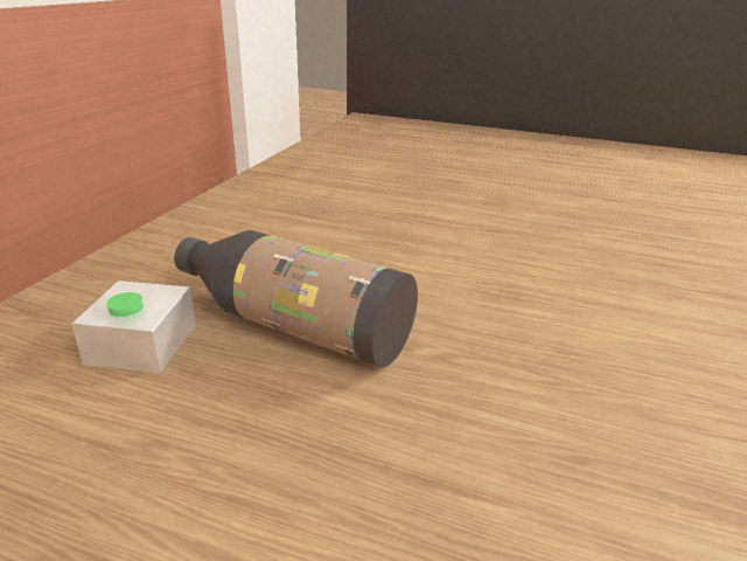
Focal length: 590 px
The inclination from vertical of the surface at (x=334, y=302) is 34 deg.
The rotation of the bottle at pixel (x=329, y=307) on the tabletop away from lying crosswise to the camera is 29 deg.
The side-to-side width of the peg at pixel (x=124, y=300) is 0.9 inches.
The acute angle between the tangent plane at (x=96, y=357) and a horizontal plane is 90 deg.
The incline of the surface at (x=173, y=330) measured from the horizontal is 90 deg.
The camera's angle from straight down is 61 deg.
